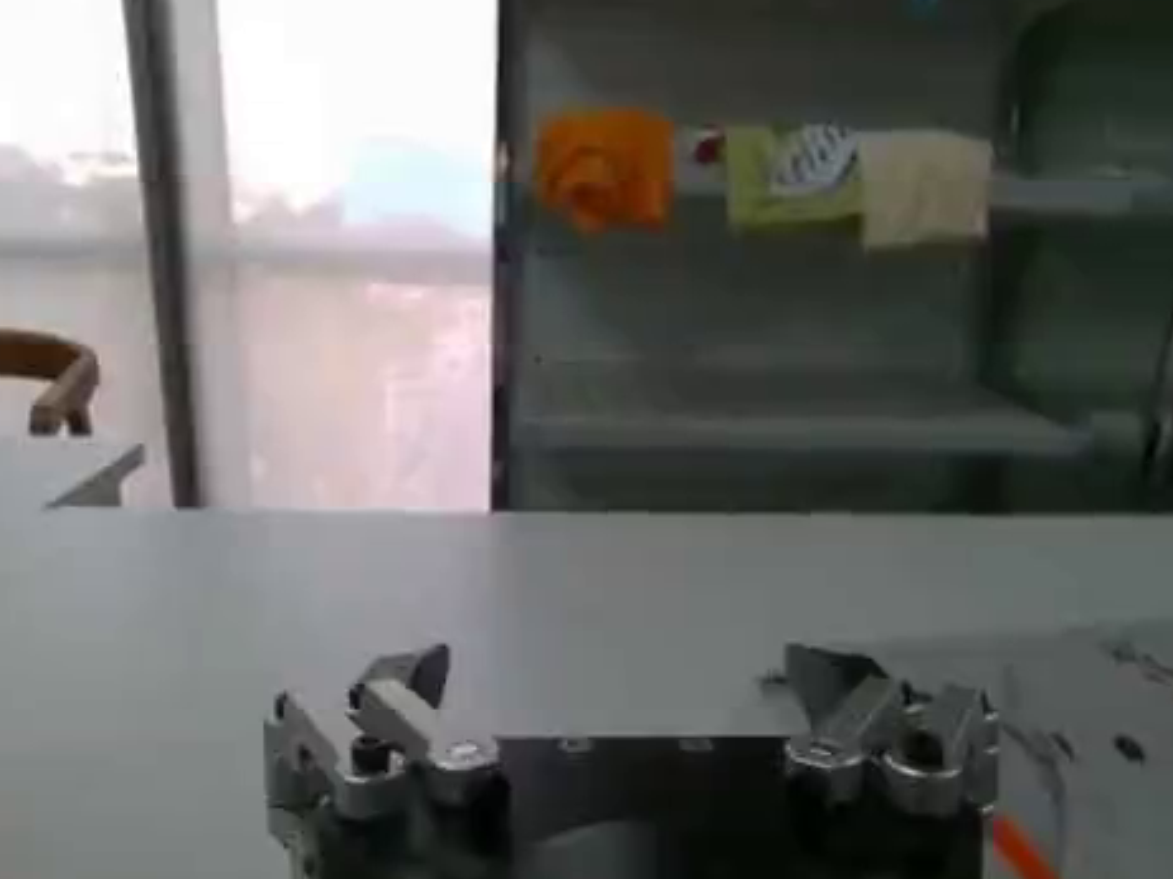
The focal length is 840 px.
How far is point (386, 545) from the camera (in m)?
0.61
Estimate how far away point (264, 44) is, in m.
1.62
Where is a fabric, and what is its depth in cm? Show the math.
Location: (604, 153)
Edges: (535, 170), (672, 170)
Span in the image = 672 - 535 = 137 px
True span ~ 18.6 cm
Distance from the camera = focal length * true span / span in the image = 840 * 18.6 / 137 = 114.0 cm
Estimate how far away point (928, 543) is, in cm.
65.3
